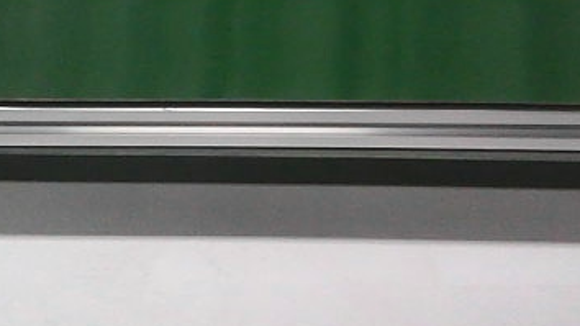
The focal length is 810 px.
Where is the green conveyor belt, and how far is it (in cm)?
(498, 45), 40.5 cm
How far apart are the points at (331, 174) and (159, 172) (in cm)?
9.1
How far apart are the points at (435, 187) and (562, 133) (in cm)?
7.9
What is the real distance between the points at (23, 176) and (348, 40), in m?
0.187
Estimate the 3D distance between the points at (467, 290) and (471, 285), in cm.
0.3
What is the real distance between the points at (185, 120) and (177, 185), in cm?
6.4
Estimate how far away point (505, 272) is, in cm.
35.3
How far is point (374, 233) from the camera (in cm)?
38.1
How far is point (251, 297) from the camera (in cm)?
34.3
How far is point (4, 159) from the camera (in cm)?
44.4
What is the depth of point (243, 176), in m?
0.428
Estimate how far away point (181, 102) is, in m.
0.362
